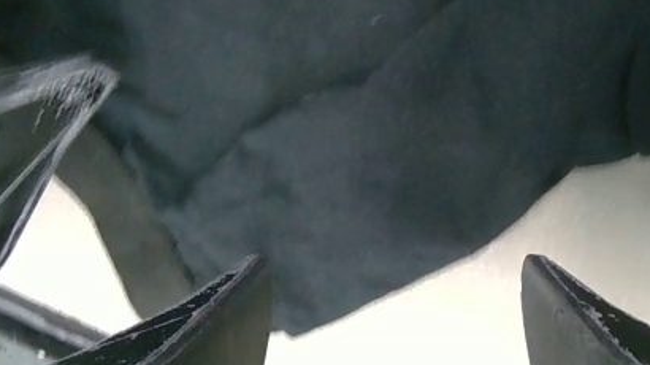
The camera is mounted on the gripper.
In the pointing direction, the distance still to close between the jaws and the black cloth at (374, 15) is 63 millimetres.
